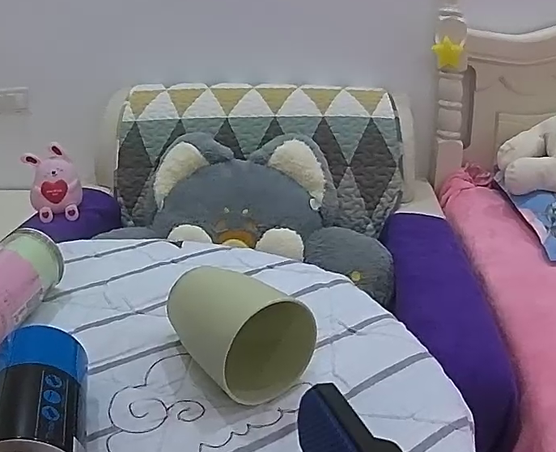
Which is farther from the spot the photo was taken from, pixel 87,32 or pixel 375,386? Pixel 87,32.
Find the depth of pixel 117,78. 129 cm.
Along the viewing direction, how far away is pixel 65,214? 99 cm.
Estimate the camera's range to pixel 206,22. 121 cm.
